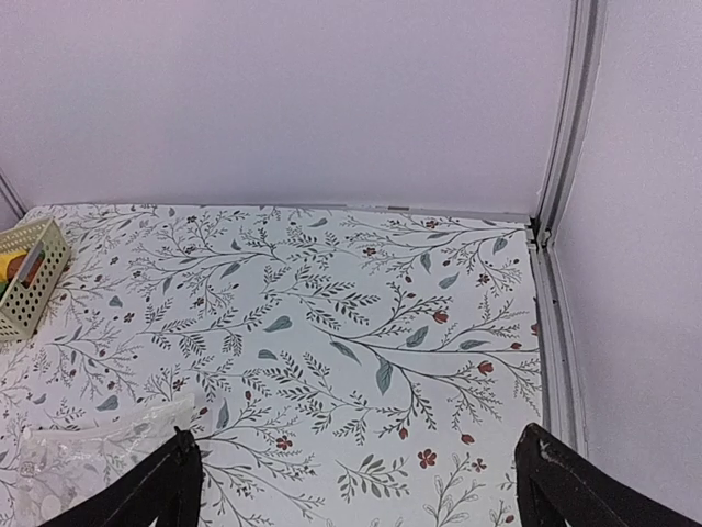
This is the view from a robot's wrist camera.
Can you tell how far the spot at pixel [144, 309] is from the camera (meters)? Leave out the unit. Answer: 0.44
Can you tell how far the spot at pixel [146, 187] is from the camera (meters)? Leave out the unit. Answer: 0.60
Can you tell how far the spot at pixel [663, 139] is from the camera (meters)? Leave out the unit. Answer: 0.21
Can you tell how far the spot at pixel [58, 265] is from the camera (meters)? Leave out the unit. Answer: 0.50
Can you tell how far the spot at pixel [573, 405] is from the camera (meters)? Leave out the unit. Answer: 0.31
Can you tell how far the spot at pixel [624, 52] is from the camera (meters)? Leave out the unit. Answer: 0.24
